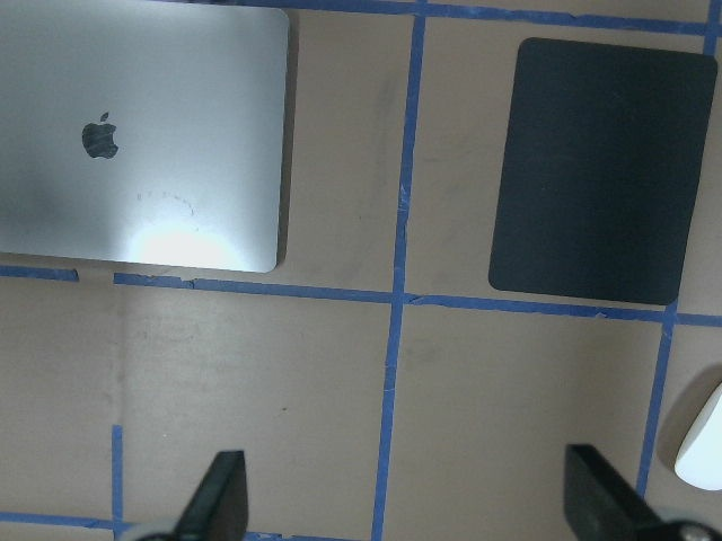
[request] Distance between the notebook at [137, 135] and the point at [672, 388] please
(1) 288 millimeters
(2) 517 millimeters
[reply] (2) 517 millimeters
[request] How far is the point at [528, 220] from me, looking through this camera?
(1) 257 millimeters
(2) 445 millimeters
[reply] (2) 445 millimeters
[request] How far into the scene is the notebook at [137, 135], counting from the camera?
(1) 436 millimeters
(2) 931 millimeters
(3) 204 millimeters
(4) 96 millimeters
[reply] (1) 436 millimeters
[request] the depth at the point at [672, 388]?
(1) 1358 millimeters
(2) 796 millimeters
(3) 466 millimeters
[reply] (3) 466 millimeters
